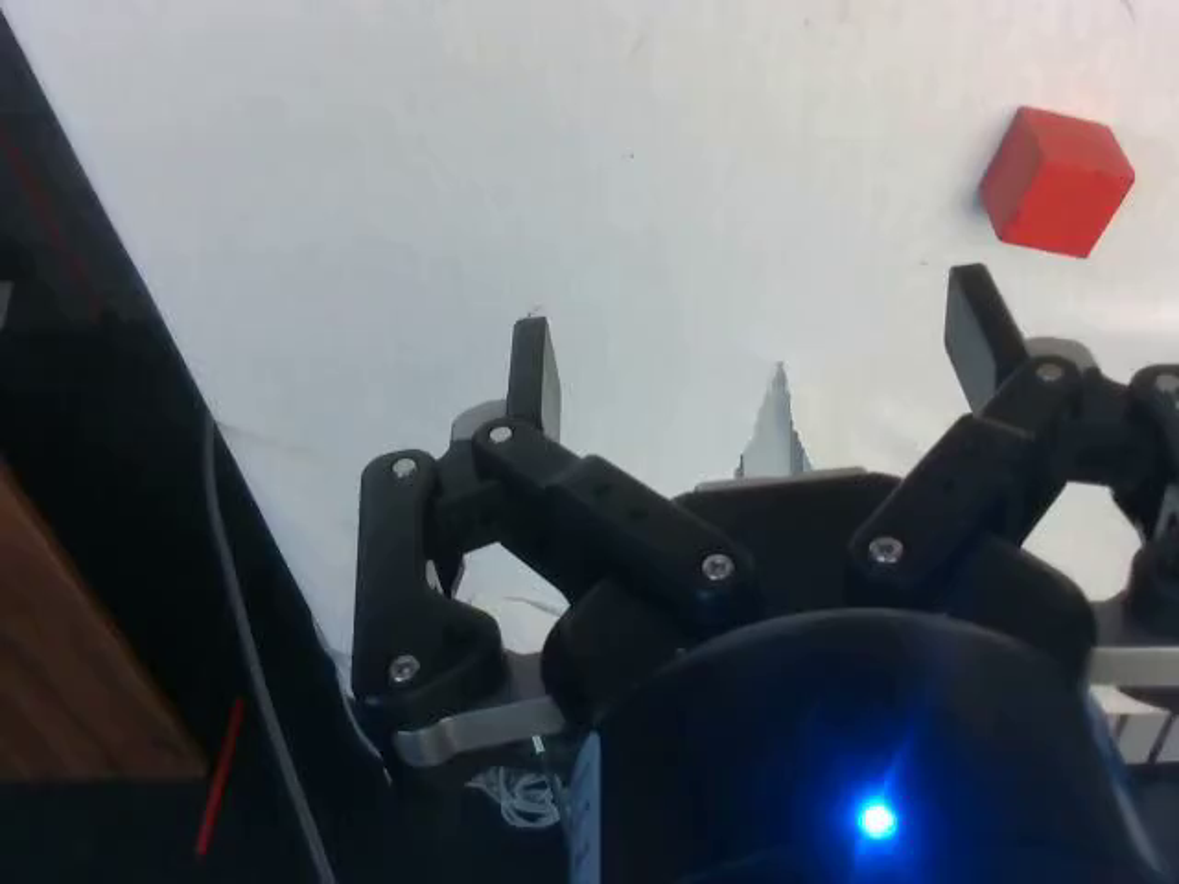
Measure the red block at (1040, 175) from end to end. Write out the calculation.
Real size ≈ 6.3 cm
Endpoints: (998, 154), (1113, 212)
Size in the image = √((1113 − 998)² + (212 − 154)²) = 129 px
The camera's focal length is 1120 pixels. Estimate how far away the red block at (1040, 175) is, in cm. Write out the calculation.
Distance = focal length × real size ÷ size in the image = 1120 × 6.3 ÷ 129 = 54.7 cm
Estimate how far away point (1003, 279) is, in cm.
64.2
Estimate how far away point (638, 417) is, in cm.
72.8
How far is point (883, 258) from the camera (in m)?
0.63
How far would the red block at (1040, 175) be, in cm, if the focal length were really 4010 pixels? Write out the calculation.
Distance = focal length × real size ÷ size in the image = 4010 × 6.3 ÷ 129 = 195.8 cm
